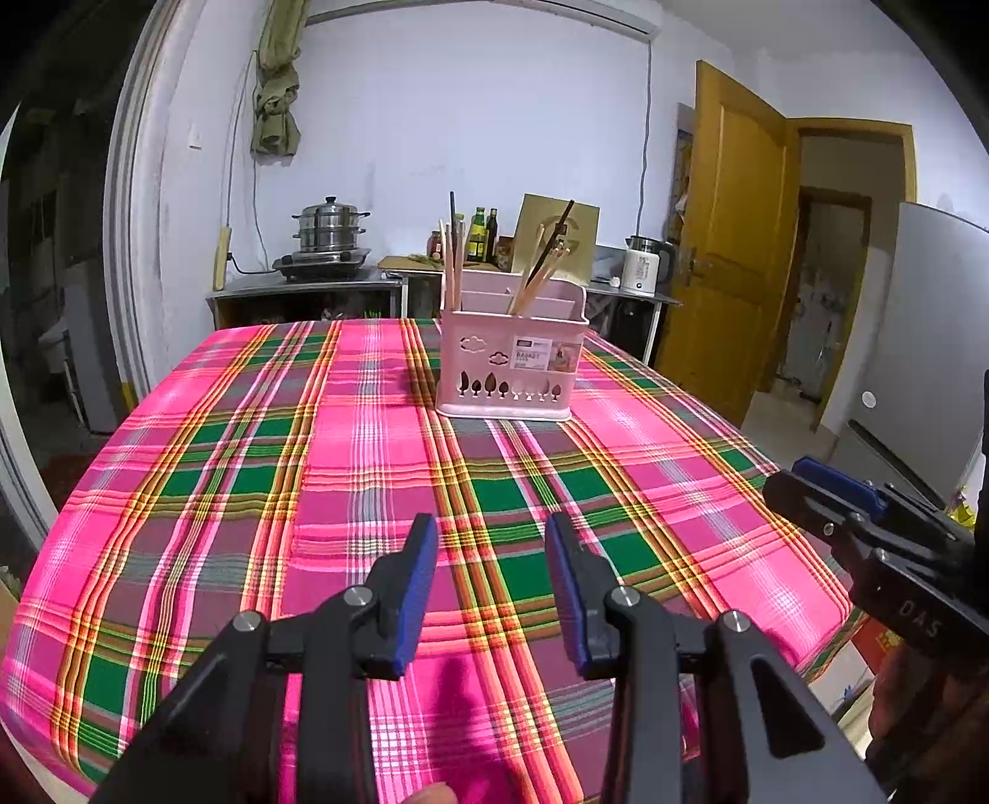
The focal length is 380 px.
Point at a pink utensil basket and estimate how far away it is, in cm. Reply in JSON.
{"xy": [502, 367], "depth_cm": 36.9}
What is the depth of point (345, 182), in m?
1.33
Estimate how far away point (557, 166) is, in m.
1.43
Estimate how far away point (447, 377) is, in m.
0.37
